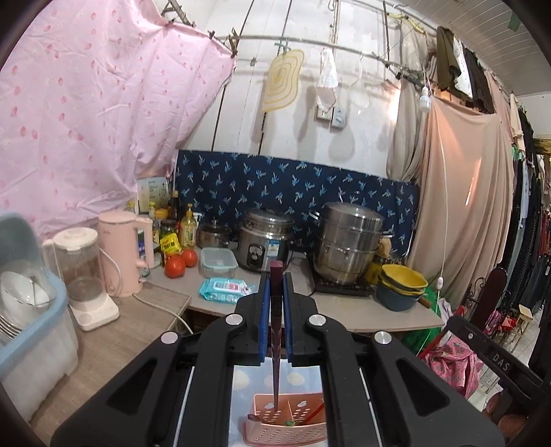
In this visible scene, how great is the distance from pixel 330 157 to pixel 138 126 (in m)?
1.04

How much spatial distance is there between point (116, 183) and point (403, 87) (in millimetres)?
1643

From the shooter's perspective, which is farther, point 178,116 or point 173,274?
point 178,116

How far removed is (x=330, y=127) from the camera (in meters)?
1.15

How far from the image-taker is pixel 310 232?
1.19m

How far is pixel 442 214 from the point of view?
0.95 m

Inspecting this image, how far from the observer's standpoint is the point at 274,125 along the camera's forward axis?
3.782 ft

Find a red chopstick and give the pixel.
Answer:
(312, 416)

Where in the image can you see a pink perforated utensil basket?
[285,429]

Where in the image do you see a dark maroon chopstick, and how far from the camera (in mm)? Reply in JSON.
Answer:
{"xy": [276, 330], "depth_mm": 111}

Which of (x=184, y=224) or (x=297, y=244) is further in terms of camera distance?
(x=297, y=244)

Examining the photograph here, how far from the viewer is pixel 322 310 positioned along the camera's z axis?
723mm

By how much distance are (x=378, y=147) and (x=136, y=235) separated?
4.413 ft

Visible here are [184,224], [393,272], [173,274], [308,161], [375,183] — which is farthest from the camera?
[308,161]

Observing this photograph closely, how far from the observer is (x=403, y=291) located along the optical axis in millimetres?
709

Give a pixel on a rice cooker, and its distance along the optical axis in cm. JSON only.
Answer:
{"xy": [265, 240], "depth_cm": 88.3}

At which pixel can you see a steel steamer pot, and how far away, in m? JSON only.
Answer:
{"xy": [348, 240], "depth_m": 0.804}

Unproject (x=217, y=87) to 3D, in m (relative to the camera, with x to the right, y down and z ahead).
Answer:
(-0.349, -0.808, 1.044)

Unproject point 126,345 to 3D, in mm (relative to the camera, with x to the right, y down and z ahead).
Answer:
(-356, 290, 345)

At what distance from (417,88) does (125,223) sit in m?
1.64

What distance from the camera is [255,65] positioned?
1.05 m

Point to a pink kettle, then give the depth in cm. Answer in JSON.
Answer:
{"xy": [123, 250], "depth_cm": 48.8}

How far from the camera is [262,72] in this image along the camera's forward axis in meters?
1.07
